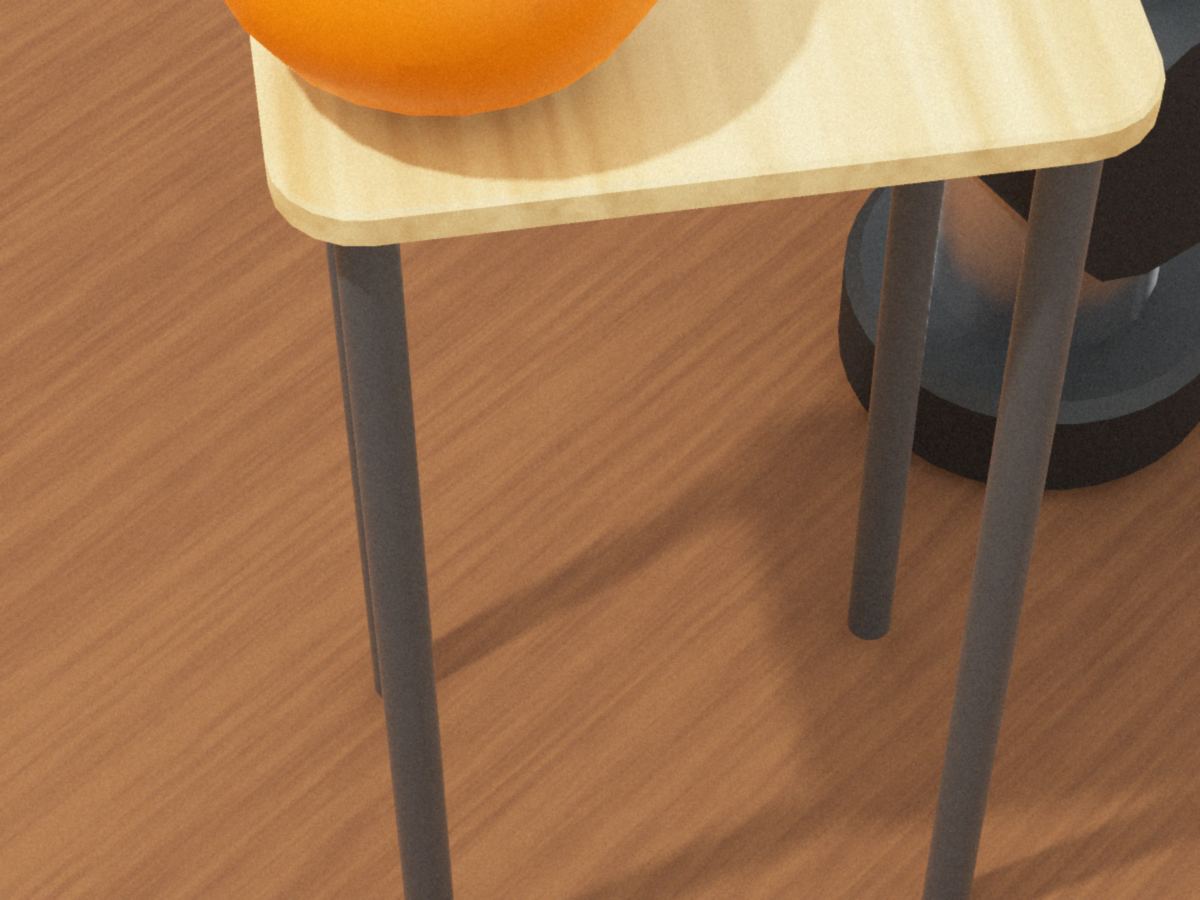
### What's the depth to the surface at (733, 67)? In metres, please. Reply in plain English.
The range from the camera to the surface at (733, 67) is 0.498m.

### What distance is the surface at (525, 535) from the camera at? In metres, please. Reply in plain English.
The distance between the lens and the surface at (525, 535) is 0.775m.

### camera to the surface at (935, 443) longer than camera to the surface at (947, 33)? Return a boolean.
True

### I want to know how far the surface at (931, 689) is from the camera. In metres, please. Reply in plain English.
From the viewpoint of this photo, the surface at (931, 689) is 0.745m away.

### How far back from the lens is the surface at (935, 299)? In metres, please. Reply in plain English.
The camera depth at the surface at (935, 299) is 0.777m.

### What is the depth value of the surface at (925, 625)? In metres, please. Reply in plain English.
From where the picture was taken, the surface at (925, 625) is about 0.757m away.

